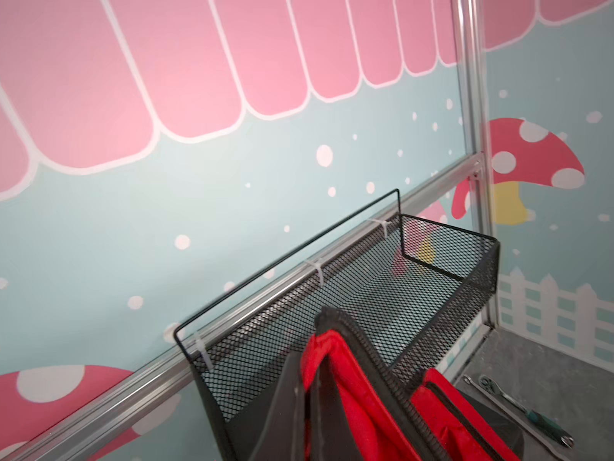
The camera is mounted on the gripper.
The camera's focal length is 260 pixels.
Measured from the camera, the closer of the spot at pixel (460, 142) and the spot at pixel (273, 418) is the spot at pixel (273, 418).
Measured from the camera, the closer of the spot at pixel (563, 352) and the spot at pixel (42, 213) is the spot at pixel (42, 213).
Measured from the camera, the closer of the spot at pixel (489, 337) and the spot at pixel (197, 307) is the spot at pixel (197, 307).
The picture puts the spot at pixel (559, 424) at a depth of 48.7 centimetres.
